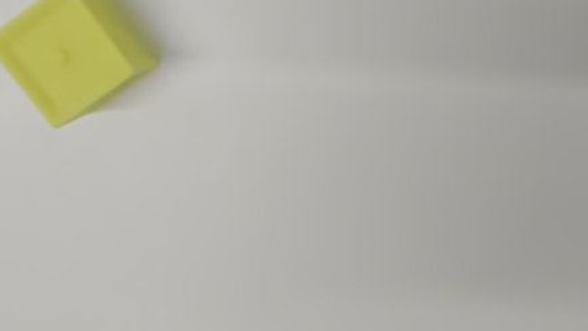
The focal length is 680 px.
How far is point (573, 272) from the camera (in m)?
0.435
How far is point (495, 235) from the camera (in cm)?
43.0
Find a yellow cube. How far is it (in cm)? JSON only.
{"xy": [68, 52], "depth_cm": 35.3}
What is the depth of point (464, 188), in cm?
42.2
